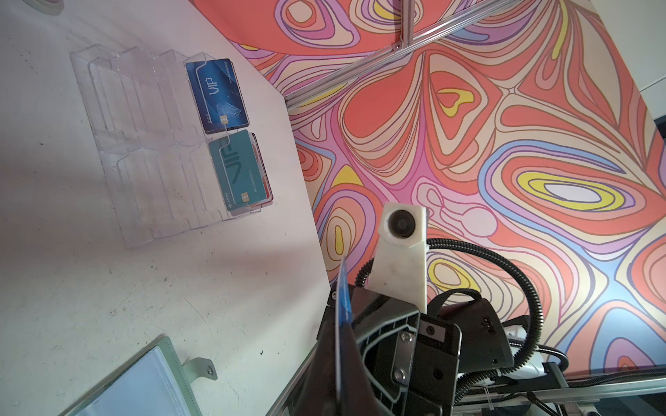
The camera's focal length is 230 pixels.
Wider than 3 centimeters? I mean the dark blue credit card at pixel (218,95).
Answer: Yes.
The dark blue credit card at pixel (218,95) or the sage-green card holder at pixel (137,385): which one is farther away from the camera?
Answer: The dark blue credit card.
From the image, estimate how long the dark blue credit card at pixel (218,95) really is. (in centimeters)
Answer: Approximately 9 centimeters.
